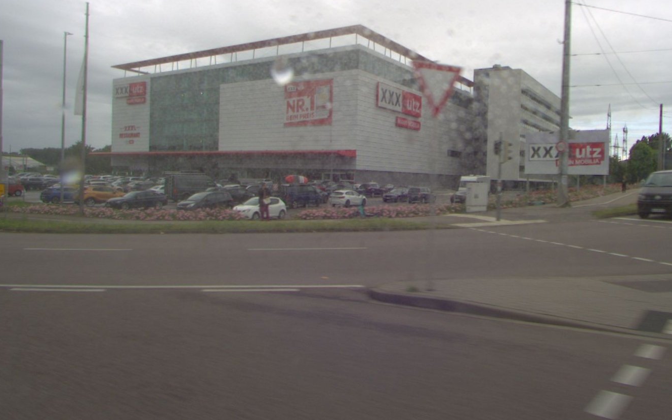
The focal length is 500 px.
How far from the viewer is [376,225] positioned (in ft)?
58.4

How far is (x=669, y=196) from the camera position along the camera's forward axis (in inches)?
743

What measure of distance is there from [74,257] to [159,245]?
268 cm

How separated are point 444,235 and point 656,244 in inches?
231

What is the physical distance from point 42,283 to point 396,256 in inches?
256

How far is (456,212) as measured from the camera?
80.1ft

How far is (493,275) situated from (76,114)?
25.9 meters

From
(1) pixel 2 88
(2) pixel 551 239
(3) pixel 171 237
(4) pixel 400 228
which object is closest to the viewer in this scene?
(2) pixel 551 239

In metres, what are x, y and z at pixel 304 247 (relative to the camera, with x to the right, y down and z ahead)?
(-0.77, 0.92, 12.92)

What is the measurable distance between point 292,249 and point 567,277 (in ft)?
21.8

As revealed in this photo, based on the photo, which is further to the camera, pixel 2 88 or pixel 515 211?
pixel 2 88

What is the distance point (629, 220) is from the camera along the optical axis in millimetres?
19678

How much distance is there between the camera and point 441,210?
945 inches

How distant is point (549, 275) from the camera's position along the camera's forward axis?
27.5ft

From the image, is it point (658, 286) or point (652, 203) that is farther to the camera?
point (652, 203)

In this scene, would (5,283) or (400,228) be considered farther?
(400,228)

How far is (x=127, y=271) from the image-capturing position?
9394 millimetres

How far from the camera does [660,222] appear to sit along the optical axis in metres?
18.2

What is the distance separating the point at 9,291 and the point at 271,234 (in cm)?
945

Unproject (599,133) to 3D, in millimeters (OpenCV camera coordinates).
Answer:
(25586, -7070, 46253)

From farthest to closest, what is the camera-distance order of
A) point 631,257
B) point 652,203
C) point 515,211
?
point 515,211, point 652,203, point 631,257

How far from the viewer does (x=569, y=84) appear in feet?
80.8

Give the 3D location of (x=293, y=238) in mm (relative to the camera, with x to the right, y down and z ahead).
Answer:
(-1282, 825, 15428)
